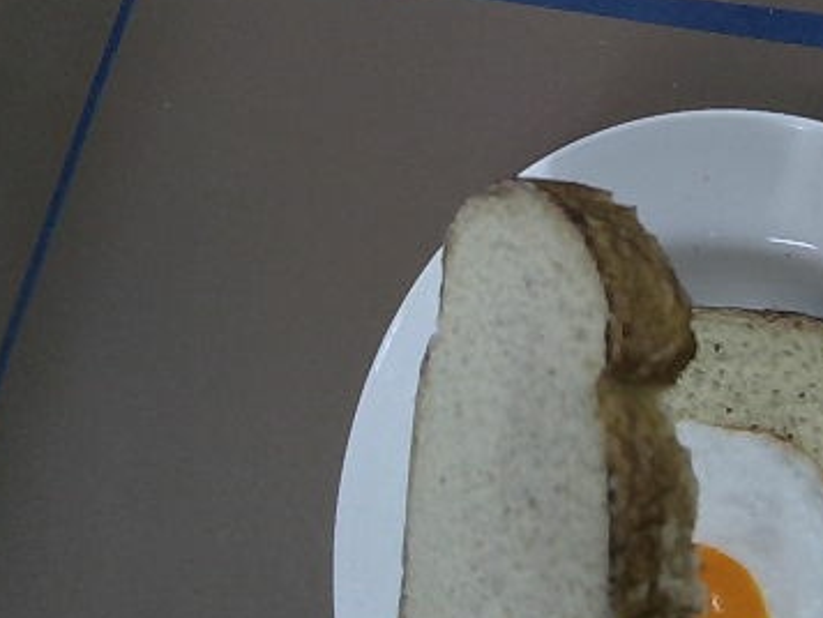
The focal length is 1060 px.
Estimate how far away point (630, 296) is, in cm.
15.3
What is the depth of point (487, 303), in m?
0.164
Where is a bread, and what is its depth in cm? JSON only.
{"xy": [549, 554], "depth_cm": 14.9}
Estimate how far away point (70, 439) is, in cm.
48.0
